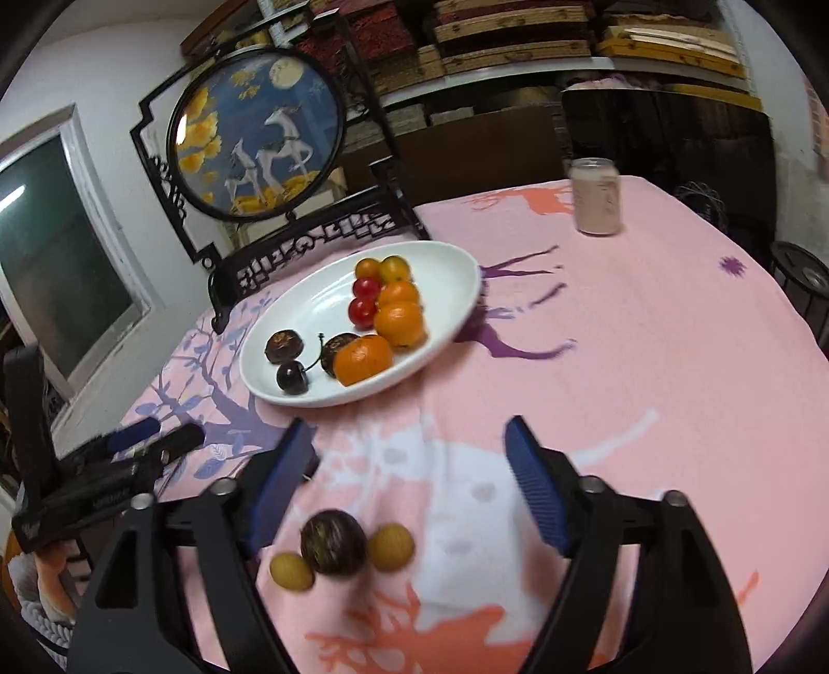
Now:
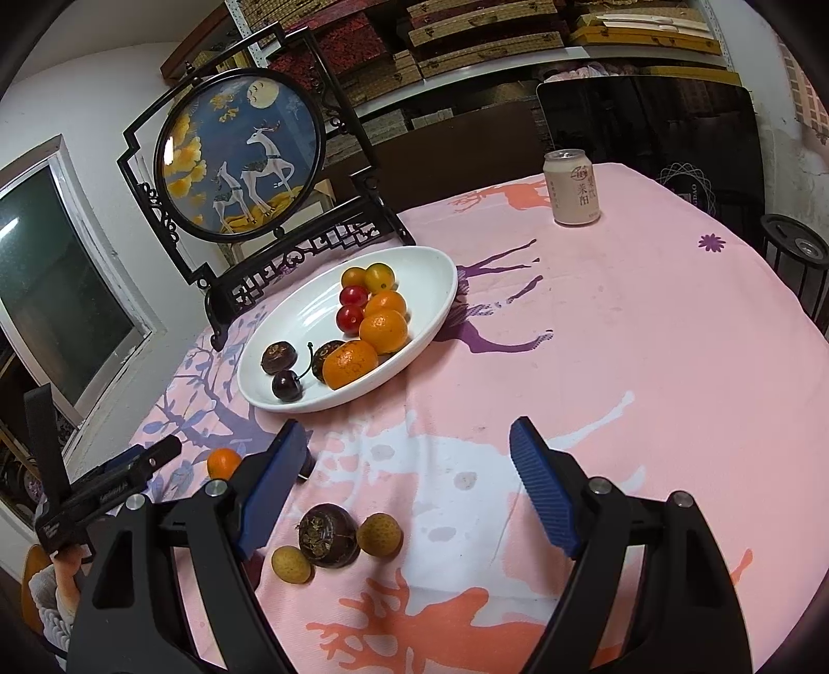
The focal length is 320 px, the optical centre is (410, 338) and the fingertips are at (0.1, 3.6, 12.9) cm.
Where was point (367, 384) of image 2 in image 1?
[381, 383]
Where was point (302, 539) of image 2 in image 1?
[304, 545]
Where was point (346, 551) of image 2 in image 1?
[352, 560]
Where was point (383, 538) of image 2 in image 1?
[393, 548]
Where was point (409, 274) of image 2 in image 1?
[426, 270]
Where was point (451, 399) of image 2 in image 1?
[469, 404]
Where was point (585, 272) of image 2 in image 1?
[608, 283]
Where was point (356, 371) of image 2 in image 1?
[371, 368]
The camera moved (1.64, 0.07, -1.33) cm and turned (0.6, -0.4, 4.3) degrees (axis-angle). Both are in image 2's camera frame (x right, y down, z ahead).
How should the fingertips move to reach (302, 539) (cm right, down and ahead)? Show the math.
Match in image 1: (304, 545)
Lens distortion: too large to triangulate
Depth by eye: about 15.5 cm
Right of the camera: about -6.5 cm
Down from the camera: about 12.0 cm
Offset = (right, down, depth) - fingertips = (-6.5, 12.0, 15.5) - (0.1, 3.6, 12.9) = (-6.6, 8.4, 2.6) cm
If I closed now, would that point be between the fingertips? no
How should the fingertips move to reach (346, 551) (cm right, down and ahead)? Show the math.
Match in image 1: (352, 560)
Lens distortion: too large to triangulate
Depth by eye: about 15.1 cm
Right of the camera: about -3.7 cm
Down from the camera: about 12.3 cm
Offset = (right, down, depth) - fingertips = (-3.7, 12.3, 15.1) - (0.1, 3.6, 12.9) = (-3.8, 8.7, 2.2) cm
If I closed now, would that point be between the fingertips? no
